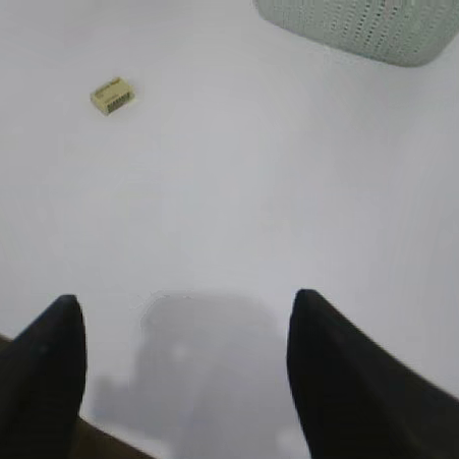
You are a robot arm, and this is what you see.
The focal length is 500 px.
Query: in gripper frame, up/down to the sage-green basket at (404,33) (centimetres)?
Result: 4.5 centimeters up
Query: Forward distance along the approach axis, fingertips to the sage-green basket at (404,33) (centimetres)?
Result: about 35.9 centimeters
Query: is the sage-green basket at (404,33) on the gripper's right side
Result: yes
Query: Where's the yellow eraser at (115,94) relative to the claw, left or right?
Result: left
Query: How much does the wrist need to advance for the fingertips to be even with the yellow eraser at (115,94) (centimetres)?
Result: about 33.2 centimeters
